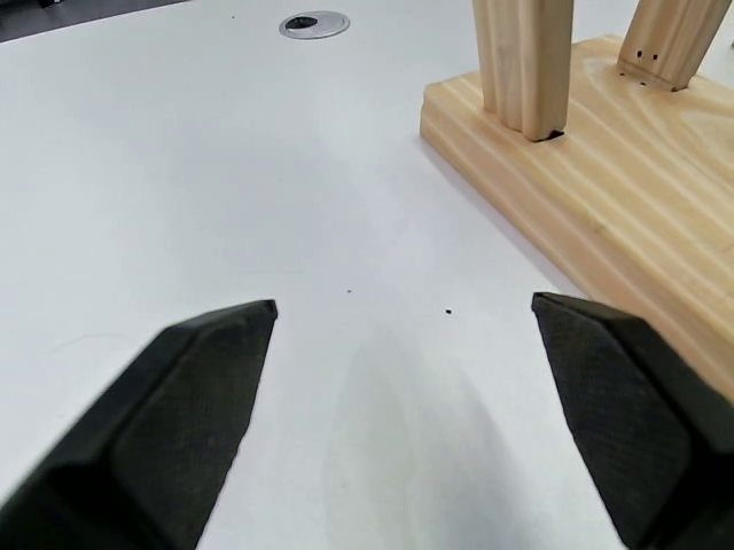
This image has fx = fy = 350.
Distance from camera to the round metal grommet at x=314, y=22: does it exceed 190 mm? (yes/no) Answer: yes
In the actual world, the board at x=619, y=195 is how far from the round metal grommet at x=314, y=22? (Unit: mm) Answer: 306 mm
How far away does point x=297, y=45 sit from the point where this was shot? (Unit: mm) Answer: 286 mm
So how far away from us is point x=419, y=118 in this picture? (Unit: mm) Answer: 223 mm
